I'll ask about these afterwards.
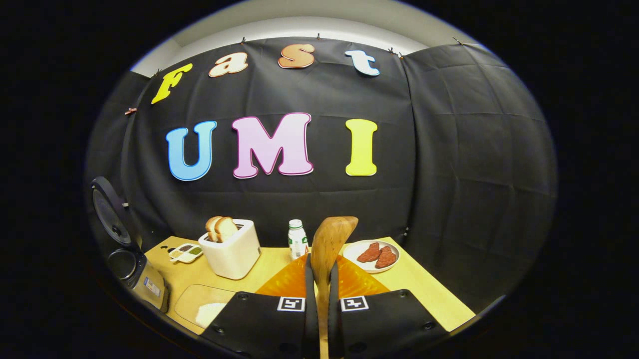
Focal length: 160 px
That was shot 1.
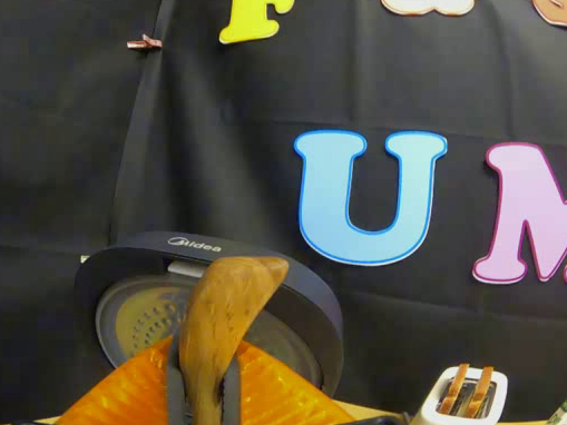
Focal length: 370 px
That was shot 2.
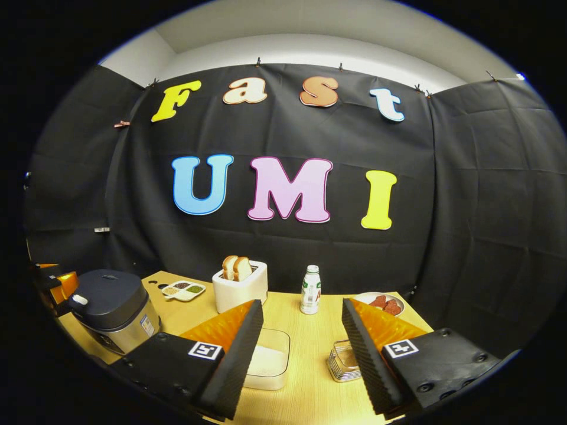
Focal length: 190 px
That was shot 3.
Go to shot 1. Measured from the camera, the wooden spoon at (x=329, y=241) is 11 centimeters away.
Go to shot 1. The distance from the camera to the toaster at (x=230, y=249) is 37 centimeters.
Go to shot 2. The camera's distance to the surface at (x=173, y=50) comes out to 96 centimeters.
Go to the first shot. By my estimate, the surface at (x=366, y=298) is 6 centimeters from the camera.
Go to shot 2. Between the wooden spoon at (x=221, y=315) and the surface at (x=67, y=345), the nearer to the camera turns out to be the wooden spoon at (x=221, y=315).
